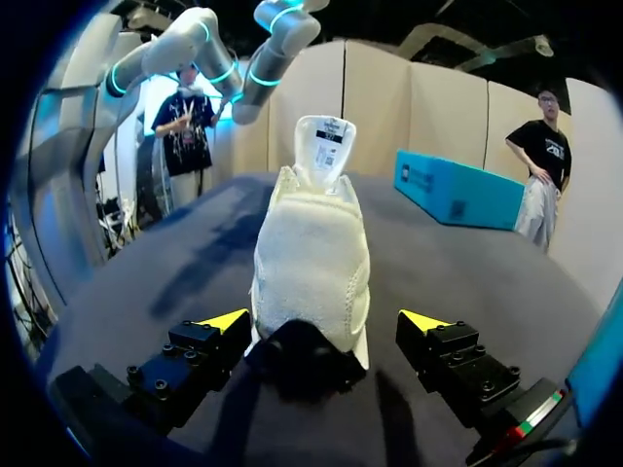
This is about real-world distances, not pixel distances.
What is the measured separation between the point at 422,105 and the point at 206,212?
1.95 meters

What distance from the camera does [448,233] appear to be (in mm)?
359

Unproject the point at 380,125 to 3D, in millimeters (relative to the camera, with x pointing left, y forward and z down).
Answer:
(-471, 1509, -968)

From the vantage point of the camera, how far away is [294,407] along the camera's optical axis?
101 millimetres

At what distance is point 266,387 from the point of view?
0.11m

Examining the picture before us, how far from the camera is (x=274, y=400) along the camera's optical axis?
0.343 ft

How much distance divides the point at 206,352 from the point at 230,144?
2136 mm

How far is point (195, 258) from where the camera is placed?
0.801 ft

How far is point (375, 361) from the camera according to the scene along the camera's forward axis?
13.6cm

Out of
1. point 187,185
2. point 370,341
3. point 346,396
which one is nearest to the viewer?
point 346,396

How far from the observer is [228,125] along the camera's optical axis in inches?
64.09

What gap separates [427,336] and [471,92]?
223.4cm

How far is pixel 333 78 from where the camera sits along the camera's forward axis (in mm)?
1279

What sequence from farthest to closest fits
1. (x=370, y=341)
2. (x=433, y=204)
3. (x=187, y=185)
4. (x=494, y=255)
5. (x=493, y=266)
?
1. (x=187, y=185)
2. (x=433, y=204)
3. (x=494, y=255)
4. (x=493, y=266)
5. (x=370, y=341)

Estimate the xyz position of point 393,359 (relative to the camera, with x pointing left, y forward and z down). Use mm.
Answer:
(-55, 137, 96)

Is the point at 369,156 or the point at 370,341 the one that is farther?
the point at 369,156

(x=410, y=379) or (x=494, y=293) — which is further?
(x=494, y=293)

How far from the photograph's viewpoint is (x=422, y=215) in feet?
1.47

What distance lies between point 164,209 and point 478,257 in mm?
2663

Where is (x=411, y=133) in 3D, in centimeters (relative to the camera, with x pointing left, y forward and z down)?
(-80.3, 159.9, -98.3)

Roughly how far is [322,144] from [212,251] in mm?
208

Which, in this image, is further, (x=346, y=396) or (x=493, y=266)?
(x=493, y=266)

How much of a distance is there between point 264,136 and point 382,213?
5.890 ft
